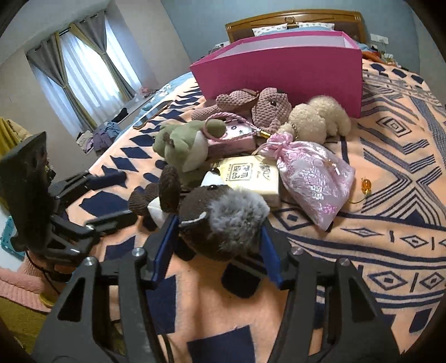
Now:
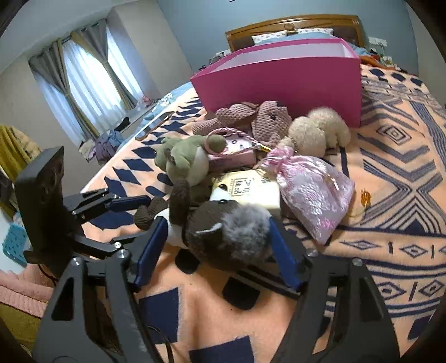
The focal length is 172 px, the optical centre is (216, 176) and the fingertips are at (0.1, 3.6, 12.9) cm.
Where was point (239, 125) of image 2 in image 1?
[238, 111]
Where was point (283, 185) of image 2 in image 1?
[283, 170]
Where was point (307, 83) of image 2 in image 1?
[308, 72]
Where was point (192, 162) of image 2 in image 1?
[191, 145]
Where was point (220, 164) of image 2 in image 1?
[219, 149]
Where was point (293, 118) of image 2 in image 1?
[293, 105]
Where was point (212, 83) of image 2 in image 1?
[211, 71]
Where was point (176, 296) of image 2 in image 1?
[174, 284]
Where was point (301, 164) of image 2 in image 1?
[301, 149]
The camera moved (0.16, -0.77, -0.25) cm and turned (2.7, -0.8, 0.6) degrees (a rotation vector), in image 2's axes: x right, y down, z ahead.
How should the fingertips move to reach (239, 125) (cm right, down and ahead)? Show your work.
Same point in image 1: (238, 111)
Lens distortion: small
Without the rotation = (238, 111) rotated by (-2.7, 0.8, -0.6) degrees = (239, 120)
Parallax in y = 120 - 125 = -5 px, too small to triangulate
Depth ≈ 22.2 cm
Right of the camera ≈ 3.0 cm
Down from the camera ≈ -6.8 cm
Offset = (right, down, depth) - fingertips = (3.0, -6.8, 22.2) - (0.1, 3.6, 12.9) = (2.9, -10.4, 9.3) cm
Between the fingers? no
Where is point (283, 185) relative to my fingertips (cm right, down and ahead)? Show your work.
Same point in image 1: (283, 170)
Lens distortion: small
Without the rotation = (283, 170) rotated by (-2.7, 0.8, -0.6) degrees = (286, 177)
Parallax in y = 177 - 185 = -8 px, too small to triangulate
Depth ≈ 13.7 cm
Right of the camera ≈ 5.6 cm
Down from the camera ≈ 0.8 cm
Offset = (right, down, depth) - fingertips = (5.6, 0.8, 13.7) - (0.1, 3.6, 12.9) = (5.5, -2.8, 0.8) cm
Between the fingers? no
